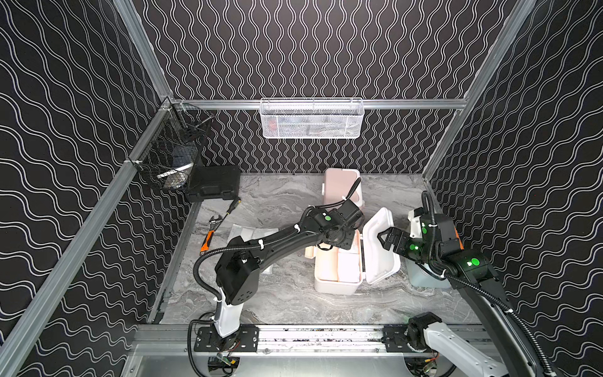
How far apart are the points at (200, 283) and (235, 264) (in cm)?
7.7
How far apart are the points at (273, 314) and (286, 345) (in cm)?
10.4
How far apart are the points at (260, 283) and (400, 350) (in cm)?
51.1
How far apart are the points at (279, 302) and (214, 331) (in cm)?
24.7
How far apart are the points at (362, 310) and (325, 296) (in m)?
0.135
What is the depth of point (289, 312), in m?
0.818
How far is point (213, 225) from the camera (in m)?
1.026
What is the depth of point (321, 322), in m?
0.798
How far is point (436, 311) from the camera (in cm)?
82.8
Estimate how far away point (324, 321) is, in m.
0.799
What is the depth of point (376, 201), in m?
1.111
